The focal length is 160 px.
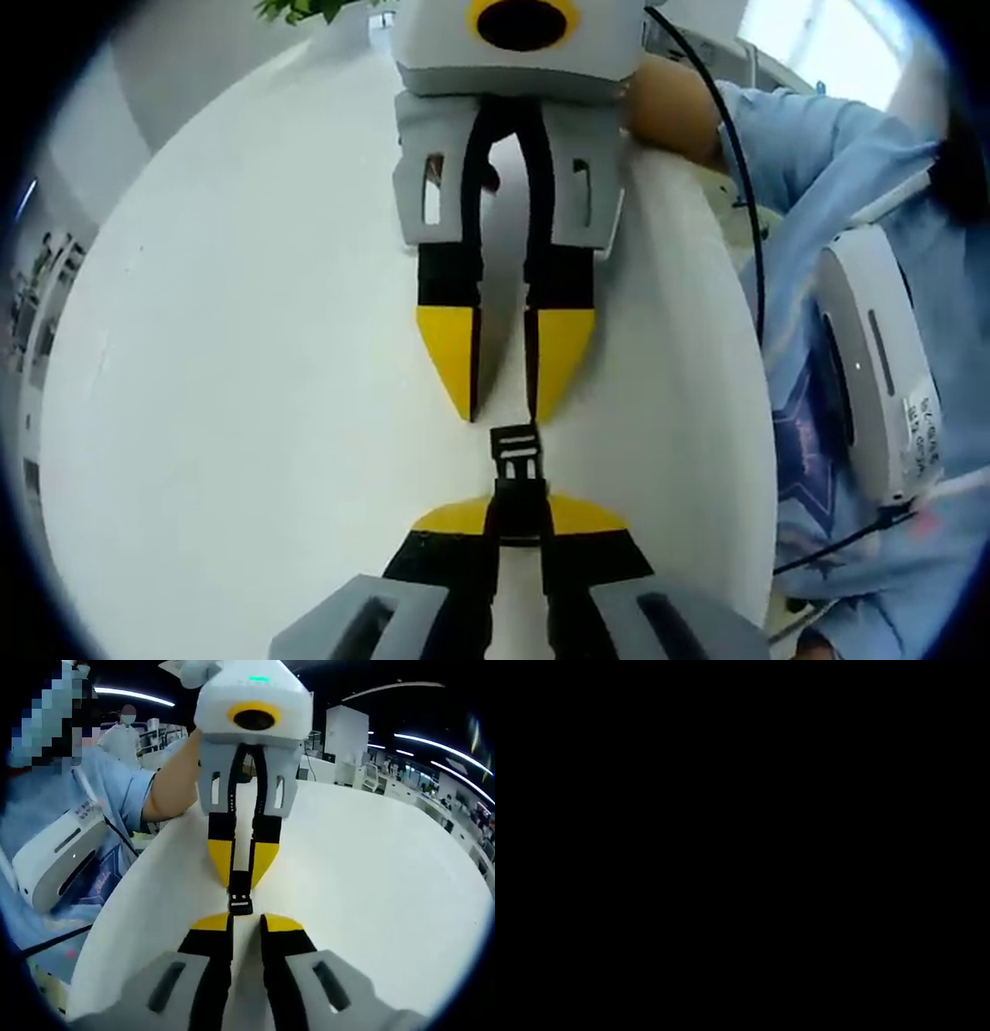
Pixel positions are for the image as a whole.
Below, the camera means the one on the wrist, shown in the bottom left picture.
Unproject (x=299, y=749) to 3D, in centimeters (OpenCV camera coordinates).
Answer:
(3.6, -6.4, 9.3)

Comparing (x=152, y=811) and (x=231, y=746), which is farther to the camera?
(x=152, y=811)

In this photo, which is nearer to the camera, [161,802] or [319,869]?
[319,869]

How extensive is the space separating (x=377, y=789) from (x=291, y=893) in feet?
10.995

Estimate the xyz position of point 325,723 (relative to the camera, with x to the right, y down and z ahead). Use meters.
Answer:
(2.481, -3.805, 3.675)

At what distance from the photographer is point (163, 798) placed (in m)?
0.230

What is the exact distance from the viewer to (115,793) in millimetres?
191

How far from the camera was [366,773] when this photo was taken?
2393mm

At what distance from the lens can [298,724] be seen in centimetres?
6.4

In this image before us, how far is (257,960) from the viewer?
9.0 cm

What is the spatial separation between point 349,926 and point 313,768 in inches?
80.28

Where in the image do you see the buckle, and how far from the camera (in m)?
(241,898), 0.126 m

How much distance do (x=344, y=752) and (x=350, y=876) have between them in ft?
16.014

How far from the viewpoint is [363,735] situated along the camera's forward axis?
2.894 m

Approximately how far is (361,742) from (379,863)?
5.040 meters

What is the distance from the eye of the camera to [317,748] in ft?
13.745

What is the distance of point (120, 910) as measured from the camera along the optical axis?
0.376ft

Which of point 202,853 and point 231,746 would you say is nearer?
point 231,746
